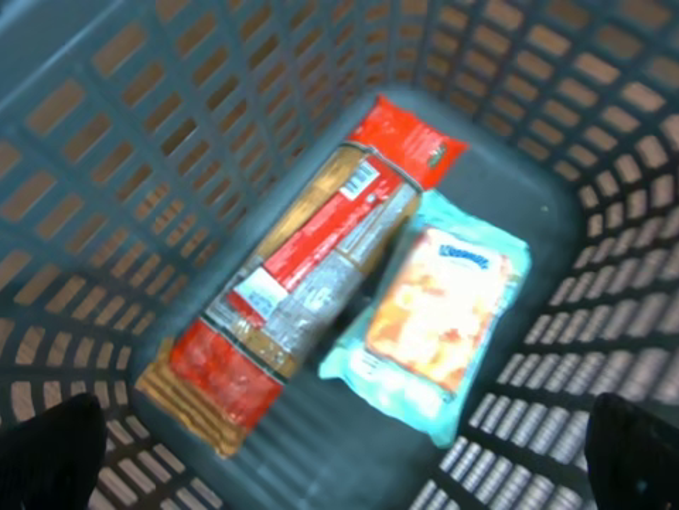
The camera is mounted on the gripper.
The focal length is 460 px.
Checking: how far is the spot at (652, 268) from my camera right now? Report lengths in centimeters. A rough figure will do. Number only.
25

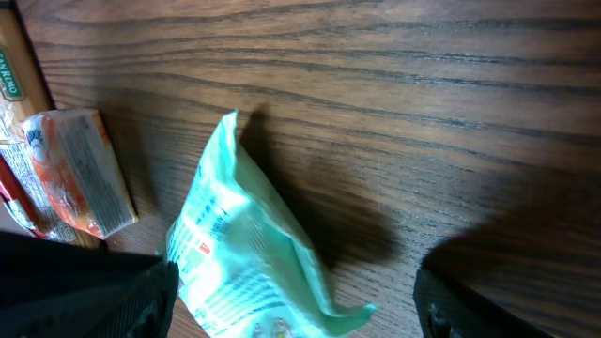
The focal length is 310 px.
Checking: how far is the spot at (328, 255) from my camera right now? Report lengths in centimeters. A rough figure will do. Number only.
12

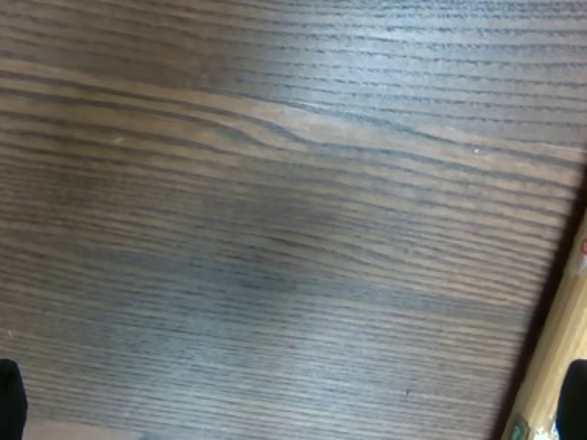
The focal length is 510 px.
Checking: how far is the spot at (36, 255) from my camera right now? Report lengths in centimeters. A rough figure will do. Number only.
21

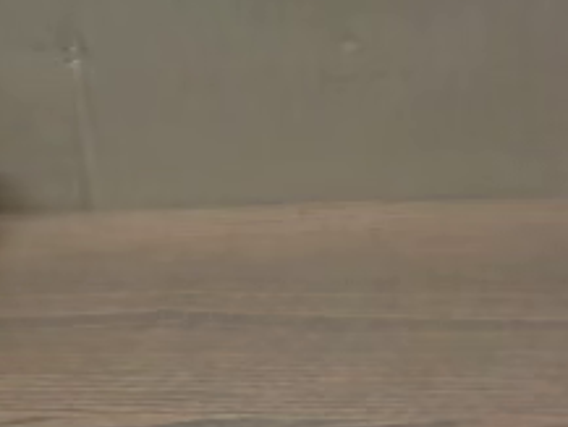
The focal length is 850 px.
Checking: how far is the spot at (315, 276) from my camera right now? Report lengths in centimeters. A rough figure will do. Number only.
53

